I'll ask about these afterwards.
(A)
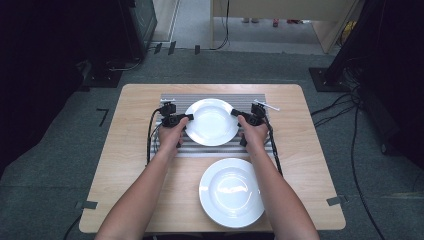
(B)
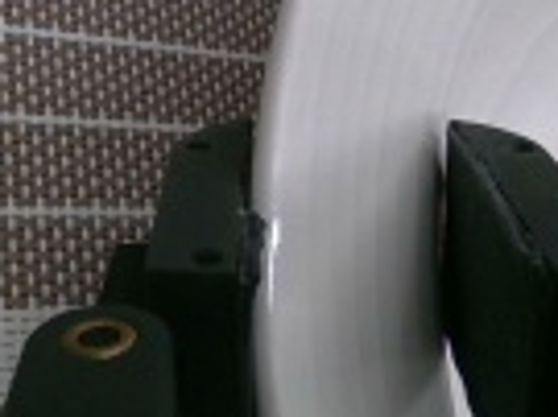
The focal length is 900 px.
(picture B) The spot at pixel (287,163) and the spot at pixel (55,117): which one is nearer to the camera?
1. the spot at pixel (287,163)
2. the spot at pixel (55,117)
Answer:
1. the spot at pixel (287,163)
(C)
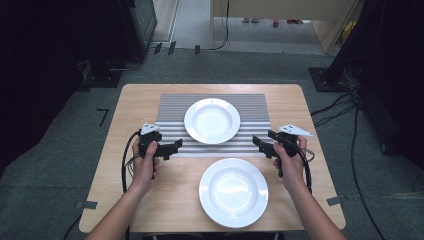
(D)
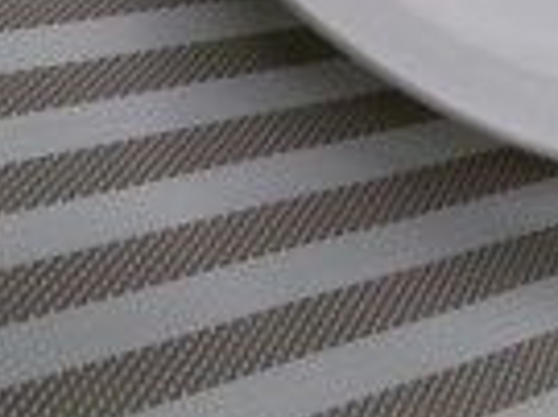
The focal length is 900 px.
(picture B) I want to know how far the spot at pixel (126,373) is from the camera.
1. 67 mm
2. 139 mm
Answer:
1. 67 mm
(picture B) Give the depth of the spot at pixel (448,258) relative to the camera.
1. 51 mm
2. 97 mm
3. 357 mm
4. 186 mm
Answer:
2. 97 mm
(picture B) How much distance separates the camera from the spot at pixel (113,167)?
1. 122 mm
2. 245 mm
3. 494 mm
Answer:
1. 122 mm
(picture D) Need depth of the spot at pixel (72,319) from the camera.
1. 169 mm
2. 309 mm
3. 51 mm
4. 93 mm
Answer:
1. 169 mm
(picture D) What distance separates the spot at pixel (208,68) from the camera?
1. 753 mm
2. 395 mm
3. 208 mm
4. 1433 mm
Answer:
3. 208 mm
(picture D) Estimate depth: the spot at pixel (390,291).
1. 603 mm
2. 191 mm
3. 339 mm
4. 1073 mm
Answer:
2. 191 mm
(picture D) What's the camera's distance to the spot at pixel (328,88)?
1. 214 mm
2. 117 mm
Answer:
1. 214 mm
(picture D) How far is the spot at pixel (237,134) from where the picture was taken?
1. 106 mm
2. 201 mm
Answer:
2. 201 mm
